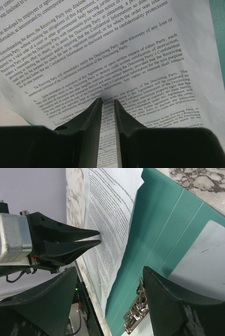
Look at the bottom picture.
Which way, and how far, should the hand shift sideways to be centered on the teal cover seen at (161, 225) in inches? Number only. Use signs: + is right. +2.0
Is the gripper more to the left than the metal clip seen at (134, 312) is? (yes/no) yes
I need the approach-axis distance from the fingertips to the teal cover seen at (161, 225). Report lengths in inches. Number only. 1.2
